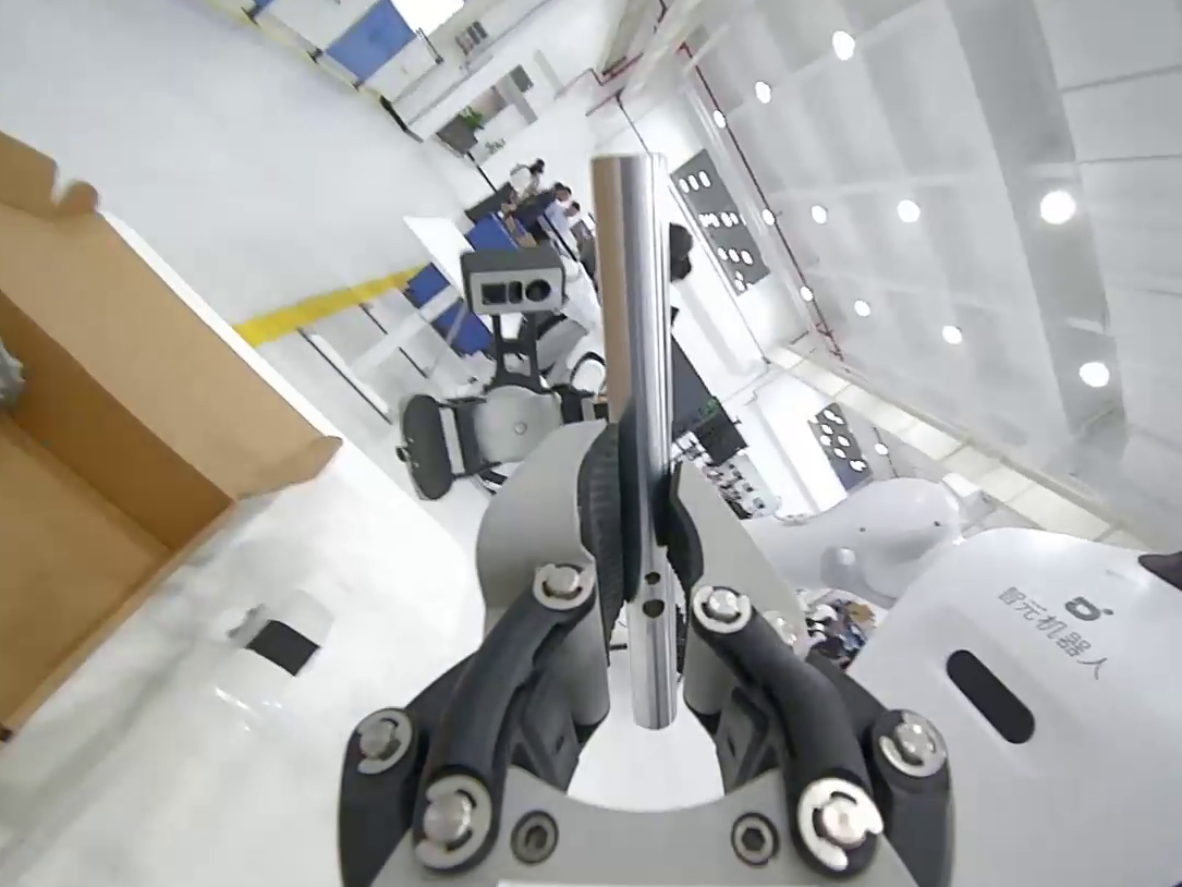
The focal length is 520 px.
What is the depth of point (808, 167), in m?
5.338
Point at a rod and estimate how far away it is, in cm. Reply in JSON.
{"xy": [626, 182], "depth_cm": 10.1}
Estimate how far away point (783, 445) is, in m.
6.790
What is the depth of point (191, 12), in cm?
292.2
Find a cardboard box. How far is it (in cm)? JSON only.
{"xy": [137, 434], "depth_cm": 34.6}
